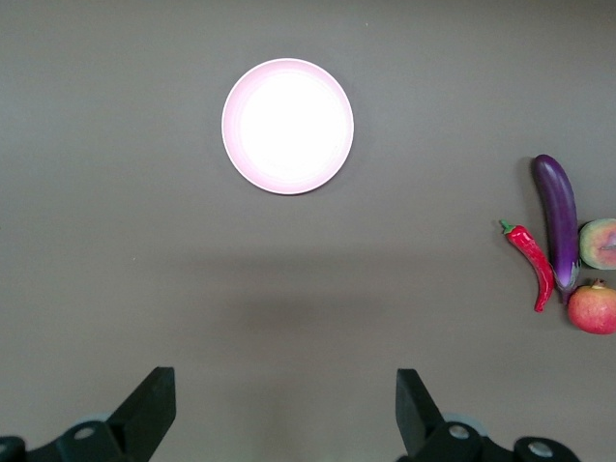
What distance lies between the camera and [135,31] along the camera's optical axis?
0.562 metres

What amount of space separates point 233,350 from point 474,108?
21.87 inches

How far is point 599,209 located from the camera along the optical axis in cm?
60.3

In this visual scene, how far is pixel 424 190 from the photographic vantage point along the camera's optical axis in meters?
0.598

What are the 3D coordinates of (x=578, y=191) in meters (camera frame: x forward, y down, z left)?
(0.599, -0.063, -0.438)

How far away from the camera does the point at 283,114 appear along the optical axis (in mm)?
574

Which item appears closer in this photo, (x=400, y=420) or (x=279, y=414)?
(x=400, y=420)

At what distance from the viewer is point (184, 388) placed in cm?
65.1

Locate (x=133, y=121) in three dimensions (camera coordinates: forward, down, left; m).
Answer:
(0.582, -0.170, 0.270)

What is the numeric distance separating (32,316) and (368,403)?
1.962ft

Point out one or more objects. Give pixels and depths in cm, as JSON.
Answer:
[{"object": "pink plate", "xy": [287, 126], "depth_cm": 57.6}]

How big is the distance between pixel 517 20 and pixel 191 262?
62.8 cm

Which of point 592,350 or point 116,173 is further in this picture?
point 592,350

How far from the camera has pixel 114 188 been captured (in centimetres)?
59.9

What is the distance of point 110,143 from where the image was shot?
1.928 ft

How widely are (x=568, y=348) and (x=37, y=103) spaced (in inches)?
37.78

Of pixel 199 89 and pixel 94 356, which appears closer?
pixel 199 89

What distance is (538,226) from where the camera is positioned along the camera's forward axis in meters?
0.607
